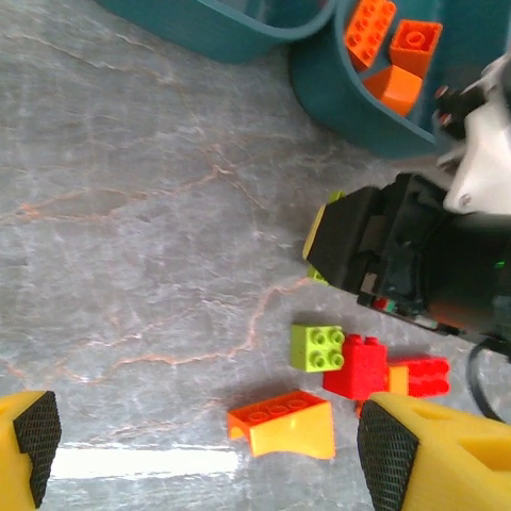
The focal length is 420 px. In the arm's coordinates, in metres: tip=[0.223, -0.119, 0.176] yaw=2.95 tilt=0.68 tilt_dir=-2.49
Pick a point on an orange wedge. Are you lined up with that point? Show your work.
Orange wedge: pixel (285, 422)
Spot straight below the gripper: (76, 327)
Offset right in the image ≈ 0.124 m
Offset up in the image ≈ -0.067 m
Image right, in the arm's axes = (cos(yaw), sin(yaw)) = (cos(2.95), sin(2.95)) = (-0.982, 0.190)
Image up, in the arm's axes = (-sin(yaw), cos(yaw)) = (-0.190, -0.982)
Move = offset right × image right + offset up × image up = 0.124 × (-0.982, 0.190) + (-0.067) × (-0.190, -0.982) = (-0.109, 0.089) m
New position = tip + move = (0.223, -0.119) + (-0.109, 0.089) = (0.114, -0.030) m
Distance to move = √((-0.109)² + 0.089²) = 0.141 m
Lined up (within 0.02 m)? 0.141 ≥ 0.02, so no
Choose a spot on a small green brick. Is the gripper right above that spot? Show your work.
Small green brick: pixel (317, 347)
Spot straight below the gripper: (76, 327)
Offset right in the image ≈ 0.160 m
Offset up in the image ≈ -0.024 m
Image right, in the arm's axes = (cos(yaw), sin(yaw)) = (cos(2.95), sin(2.95)) = (-0.982, 0.190)
Image up, in the arm's axes = (-sin(yaw), cos(yaw)) = (-0.190, -0.982)
Move = offset right × image right + offset up × image up = 0.160 × (-0.982, 0.190) + (-0.024) × (-0.190, -0.982) = (-0.153, 0.054) m
New position = tip + move = (0.223, -0.119) + (-0.153, 0.054) = (0.070, -0.065) m
Distance to move = √((-0.153)² + 0.054²) = 0.162 m
Lined up (within 0.02 m)? 0.162 ≥ 0.02, so no
